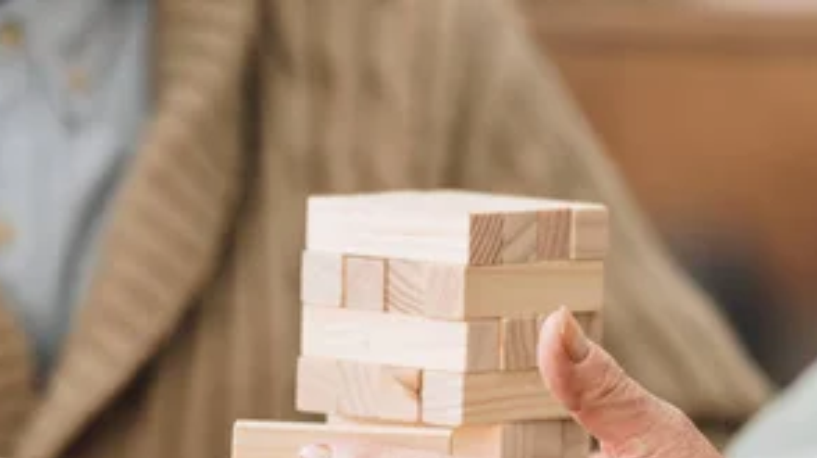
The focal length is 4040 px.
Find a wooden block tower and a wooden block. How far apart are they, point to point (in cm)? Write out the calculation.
Wooden block tower: pixel (434, 392), depth ≈ 115.5 cm
Wooden block: pixel (290, 437), depth ≈ 116.1 cm
Gap in the image plane ≈ 4.3 cm
Depth gap = 116.1 − 115.5 = 0.6 cm
Straight-line distance = √(gap in the image plane² + depth gap²) = √(4.3² + 0.6²) = 4.3 cm
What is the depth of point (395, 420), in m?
1.166
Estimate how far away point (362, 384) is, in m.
1.166
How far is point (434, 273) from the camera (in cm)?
115.0
